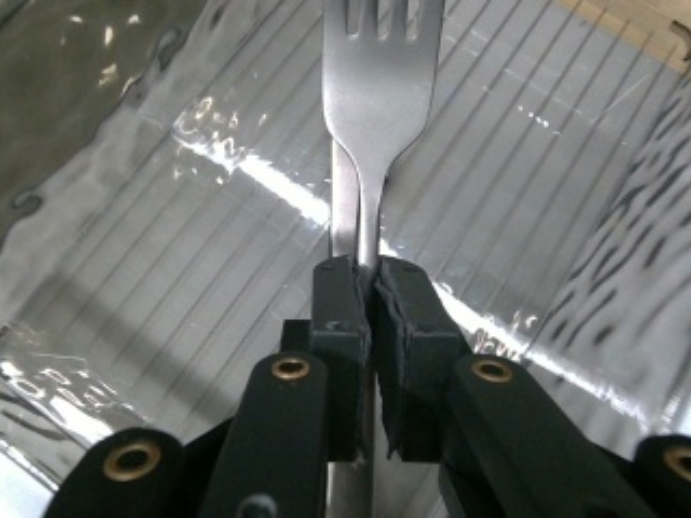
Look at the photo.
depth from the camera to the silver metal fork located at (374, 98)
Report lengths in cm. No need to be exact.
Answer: The estimated depth of the silver metal fork located at (374, 98) from the camera is 8 centimetres.
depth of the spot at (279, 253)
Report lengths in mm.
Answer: The range from the camera to the spot at (279, 253) is 160 millimetres.
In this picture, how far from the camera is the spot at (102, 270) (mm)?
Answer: The spot at (102, 270) sits 155 millimetres from the camera.
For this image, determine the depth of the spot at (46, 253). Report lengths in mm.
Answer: In this image, the depth of the spot at (46, 253) is roughly 155 millimetres.
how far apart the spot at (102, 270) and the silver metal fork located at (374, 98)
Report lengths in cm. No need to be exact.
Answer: The 3D distance between the spot at (102, 270) and the silver metal fork located at (374, 98) comes to 12 centimetres.
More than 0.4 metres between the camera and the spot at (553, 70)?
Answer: no
